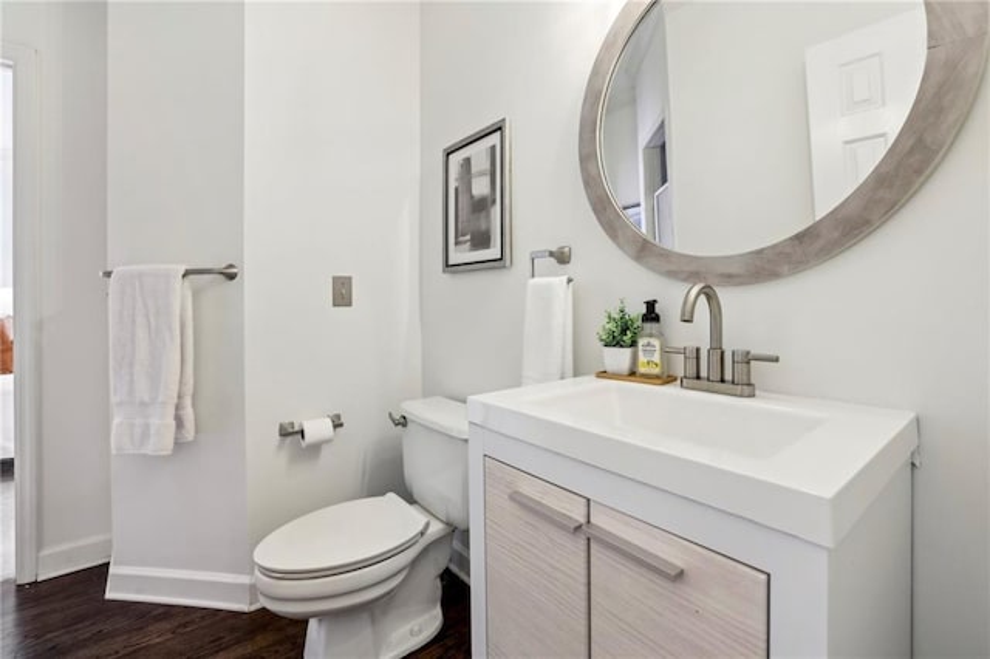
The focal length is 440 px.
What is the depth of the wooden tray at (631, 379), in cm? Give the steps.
Edge pixels: (594, 375), (677, 380)
Actual span ≈ 20.3 cm
Apparent span = √((677 - 594)² + (380 - 375)²) = 83 px
Distance = focal length · actual span / apparent span = 440 · 20.3 / 83 = 107.6 cm
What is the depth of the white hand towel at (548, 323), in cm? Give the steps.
Edge pixels: (548, 276), (548, 381)
Actual span ≈ 30.1 cm
Apparent span = 381 - 276 = 105 px
Distance = focal length · actual span / apparent span = 440 · 30.1 / 105 = 126.1 cm
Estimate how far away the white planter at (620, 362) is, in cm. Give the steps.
Edge pixels: (603, 360), (634, 360)
Actual span ≈ 8.1 cm
Apparent span = 634 - 603 = 31 px
Distance = focal length · actual span / apparent span = 440 · 8.1 / 31 = 115.0 cm
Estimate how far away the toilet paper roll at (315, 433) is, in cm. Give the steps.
Edge pixels: (301, 432), (335, 432)
Actual span ≈ 12.3 cm
Apparent span = 335 - 301 = 34 px
Distance = focal length · actual span / apparent span = 440 · 12.3 / 34 = 159.2 cm
